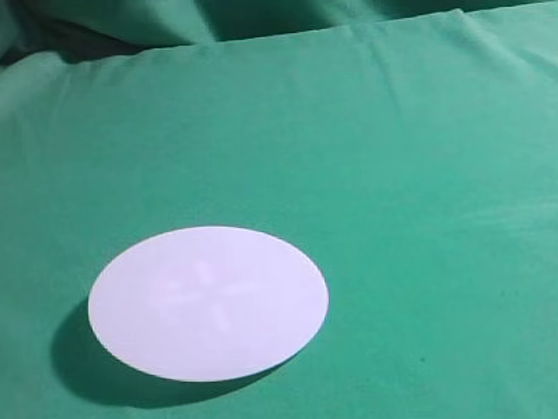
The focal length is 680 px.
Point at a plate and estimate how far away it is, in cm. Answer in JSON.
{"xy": [207, 303], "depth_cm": 34.3}
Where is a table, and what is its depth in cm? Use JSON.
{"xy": [482, 416], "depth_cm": 28.4}
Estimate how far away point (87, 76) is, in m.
0.616
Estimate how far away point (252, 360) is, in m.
0.314
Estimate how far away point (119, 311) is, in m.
0.334
